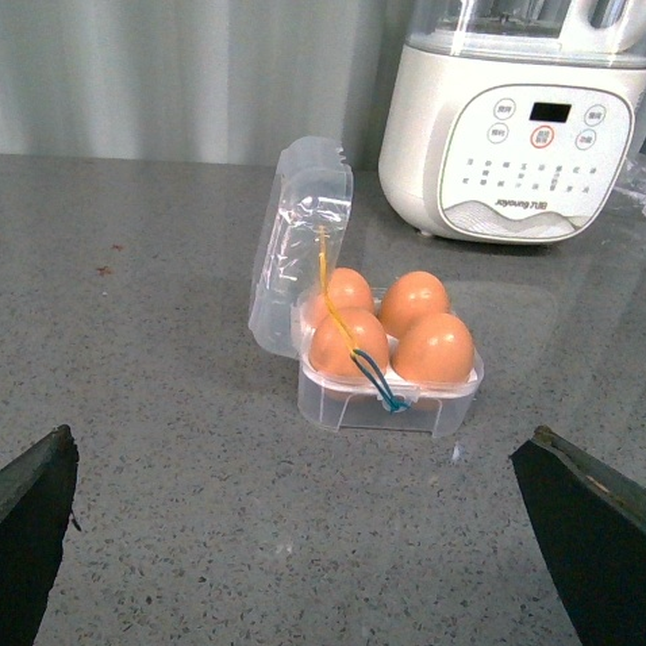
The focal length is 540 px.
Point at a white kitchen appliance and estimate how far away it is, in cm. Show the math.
Location: (516, 93)
Edges: (395, 86), (630, 135)
Size in pixels = √((630 - 395)² + (135 - 86)²) = 240 px
Physical size ≈ 20.4 cm
Distance from the camera = focal length · physical size / size in pixels = 540 · 20.4 / 240 = 45.9 cm
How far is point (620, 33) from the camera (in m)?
0.45
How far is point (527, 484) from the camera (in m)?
0.10
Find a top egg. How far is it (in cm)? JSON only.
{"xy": [418, 293], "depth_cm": 31.6}
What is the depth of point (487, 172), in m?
0.46
